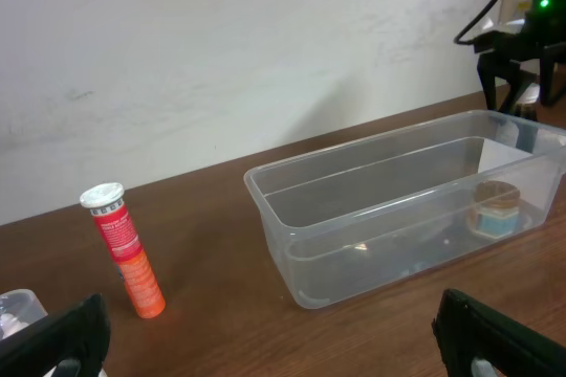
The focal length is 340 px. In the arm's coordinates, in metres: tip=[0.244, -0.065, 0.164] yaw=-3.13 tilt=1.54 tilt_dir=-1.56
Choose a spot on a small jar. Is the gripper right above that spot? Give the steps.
Small jar: at (495, 213)
Where the gripper would land: below the picture
Error right in the picture ≈ 0.205 m
Error up in the picture ≈ 0.217 m
Picture right, in the arm's axes = (cos(yaw), sin(yaw)) = (cos(-3.13), sin(-3.13)) = (-1.000, -0.012)
Picture up, in the arm's axes = (-sin(yaw), cos(yaw)) = (0.012, -1.000)
Move = error right · picture right + error up · picture up = 0.205 · (-1.000, -0.012) + 0.217 · (0.012, -1.000) = (-0.202, -0.219) m
Target = tip + move = (0.244, -0.065) + (-0.202, -0.219) = (0.042, -0.284) m
Length of the move = √((-0.202)² + (-0.219)²) = 0.298 m
Lined up (within 0.02 m)? 0.298 ≥ 0.02, so no
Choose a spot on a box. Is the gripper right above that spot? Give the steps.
Box: at (375, 241)
Where the gripper would land: below the picture
Error right in the picture ≈ 0.074 m
Error up in the picture ≈ 0.170 m
Picture right, in the arm's axes = (cos(yaw), sin(yaw)) = (cos(-3.13), sin(-3.13)) = (-1.000, -0.012)
Picture up, in the arm's axes = (-sin(yaw), cos(yaw)) = (0.012, -1.000)
Move = error right · picture right + error up · picture up = 0.074 · (-1.000, -0.012) + 0.170 · (0.012, -1.000) = (-0.072, -0.171) m
Target = tip + move = (0.244, -0.065) + (-0.072, -0.171) = (0.172, -0.236) m
Length of the move = √((-0.072)² + (-0.171)²) = 0.186 m
Lined up (within 0.02 m)? 0.186 ≥ 0.02, so no
